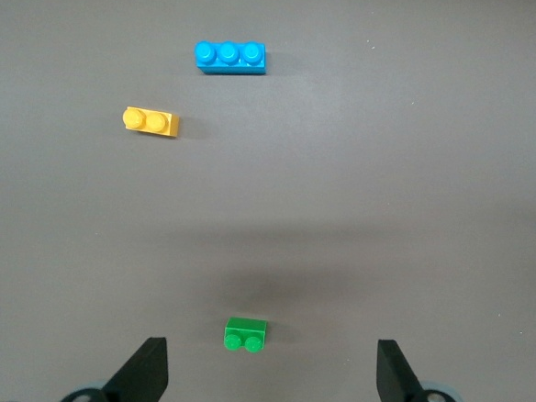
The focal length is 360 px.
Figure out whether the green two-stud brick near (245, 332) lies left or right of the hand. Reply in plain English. The side of the gripper that the green two-stud brick near (245, 332) is on is the left.
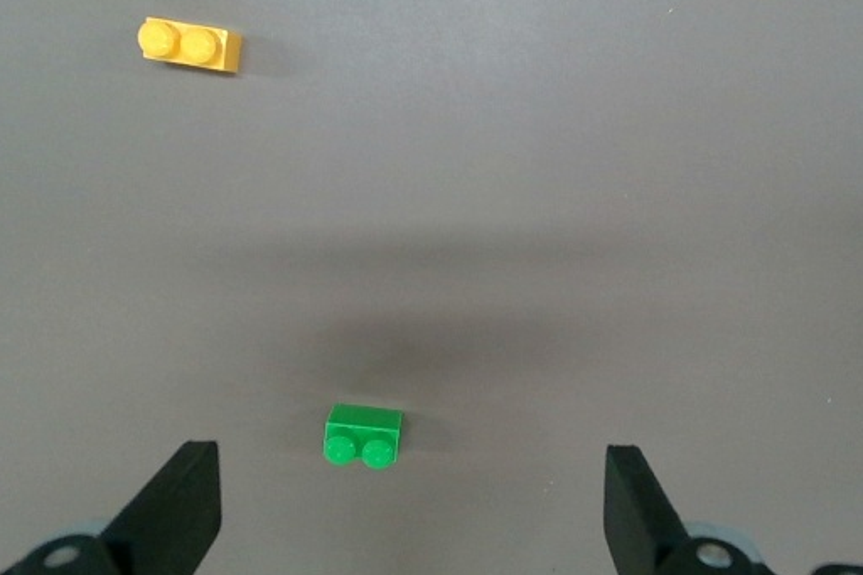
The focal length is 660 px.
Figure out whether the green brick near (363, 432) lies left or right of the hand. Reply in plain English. The side of the gripper that the green brick near (363, 432) is on is the left.
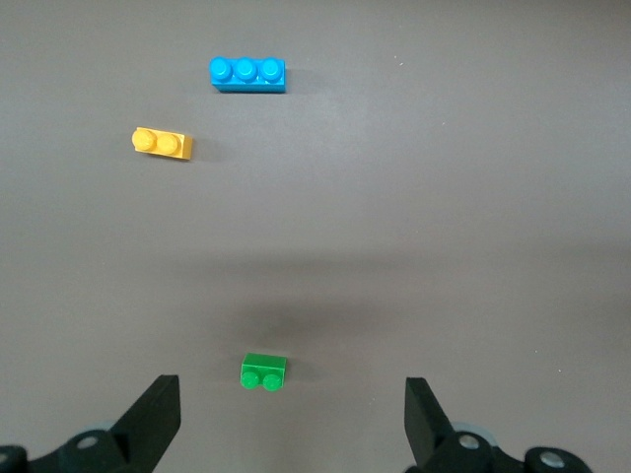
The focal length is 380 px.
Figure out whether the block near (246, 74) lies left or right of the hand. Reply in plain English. The side of the gripper that the block near (246, 74) is on is the left.
